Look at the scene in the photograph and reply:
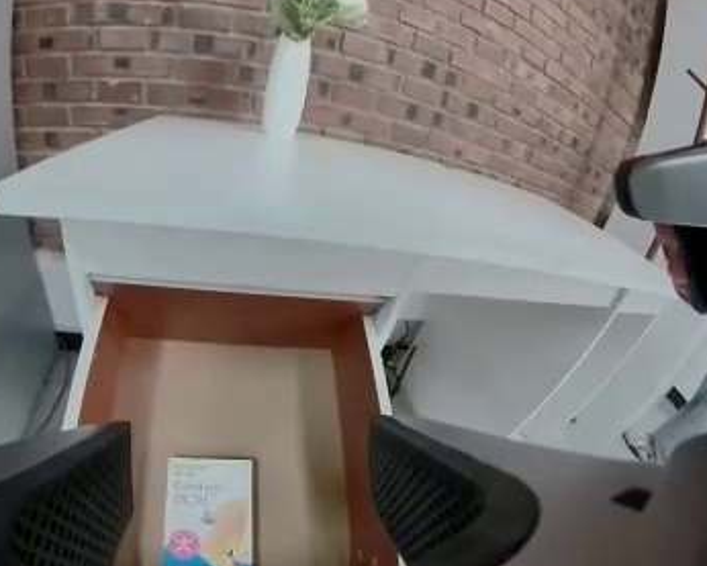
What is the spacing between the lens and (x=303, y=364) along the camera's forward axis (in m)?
0.397

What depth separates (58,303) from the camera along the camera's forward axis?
662mm

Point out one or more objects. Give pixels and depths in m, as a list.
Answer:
- packet (209,524): 0.241 m

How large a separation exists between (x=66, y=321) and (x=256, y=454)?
887 mm

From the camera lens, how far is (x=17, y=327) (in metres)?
0.467

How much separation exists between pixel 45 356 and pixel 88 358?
81.3 centimetres

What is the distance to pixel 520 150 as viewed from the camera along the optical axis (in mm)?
992

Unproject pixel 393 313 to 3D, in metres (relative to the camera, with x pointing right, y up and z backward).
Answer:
(0.044, -0.033, -0.344)

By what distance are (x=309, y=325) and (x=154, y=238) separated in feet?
0.674

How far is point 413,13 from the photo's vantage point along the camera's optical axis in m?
0.643

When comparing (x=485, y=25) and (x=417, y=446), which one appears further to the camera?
(x=485, y=25)

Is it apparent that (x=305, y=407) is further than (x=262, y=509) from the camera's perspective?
Yes

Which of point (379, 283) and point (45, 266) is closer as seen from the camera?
point (379, 283)

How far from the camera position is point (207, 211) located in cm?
16.2

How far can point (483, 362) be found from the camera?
2.882 feet

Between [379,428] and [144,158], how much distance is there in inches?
11.52

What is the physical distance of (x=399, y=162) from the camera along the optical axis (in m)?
0.624

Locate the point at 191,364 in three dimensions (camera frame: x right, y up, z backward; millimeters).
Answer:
(-192, -103, -331)
